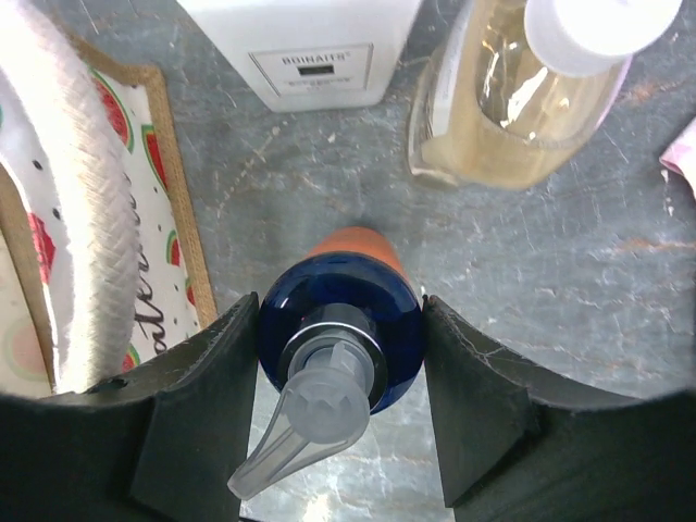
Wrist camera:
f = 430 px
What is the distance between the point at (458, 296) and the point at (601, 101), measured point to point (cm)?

approximately 18.3cm

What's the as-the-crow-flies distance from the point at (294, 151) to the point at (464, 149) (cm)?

approximately 15.4cm

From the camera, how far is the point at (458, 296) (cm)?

approximately 29.1cm

